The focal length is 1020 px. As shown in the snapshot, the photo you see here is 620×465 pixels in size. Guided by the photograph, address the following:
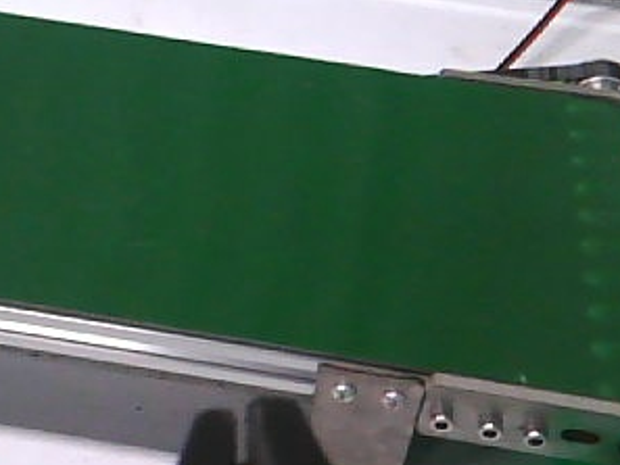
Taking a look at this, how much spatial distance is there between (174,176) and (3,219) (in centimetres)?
6.2

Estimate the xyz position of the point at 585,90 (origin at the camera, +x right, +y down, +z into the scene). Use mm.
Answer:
(109, -56, 411)

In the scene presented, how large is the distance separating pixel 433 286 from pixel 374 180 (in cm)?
5.0

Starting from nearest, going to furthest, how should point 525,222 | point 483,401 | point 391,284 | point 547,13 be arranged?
1. point 483,401
2. point 391,284
3. point 525,222
4. point 547,13

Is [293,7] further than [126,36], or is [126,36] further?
[293,7]

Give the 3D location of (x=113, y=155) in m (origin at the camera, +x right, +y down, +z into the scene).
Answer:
(-0.072, -0.028, 0.370)

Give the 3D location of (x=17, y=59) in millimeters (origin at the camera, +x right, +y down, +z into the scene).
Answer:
(-116, -69, 397)

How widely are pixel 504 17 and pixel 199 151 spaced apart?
0.230 m

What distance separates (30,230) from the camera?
34.5 cm

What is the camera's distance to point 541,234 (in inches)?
14.23

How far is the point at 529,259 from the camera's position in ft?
1.161

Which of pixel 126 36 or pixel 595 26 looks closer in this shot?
pixel 126 36

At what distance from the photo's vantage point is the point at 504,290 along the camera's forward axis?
344mm

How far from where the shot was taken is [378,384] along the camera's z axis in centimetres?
32.3

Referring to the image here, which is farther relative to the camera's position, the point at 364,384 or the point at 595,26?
the point at 595,26

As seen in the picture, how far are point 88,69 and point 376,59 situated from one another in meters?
0.172

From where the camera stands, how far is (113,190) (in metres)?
0.359

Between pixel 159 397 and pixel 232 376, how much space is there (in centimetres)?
3.9

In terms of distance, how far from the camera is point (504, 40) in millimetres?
528

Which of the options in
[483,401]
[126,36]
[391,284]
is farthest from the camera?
[126,36]

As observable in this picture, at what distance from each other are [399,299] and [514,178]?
0.241 ft

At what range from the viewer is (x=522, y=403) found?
0.316 meters

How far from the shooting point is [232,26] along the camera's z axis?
523mm
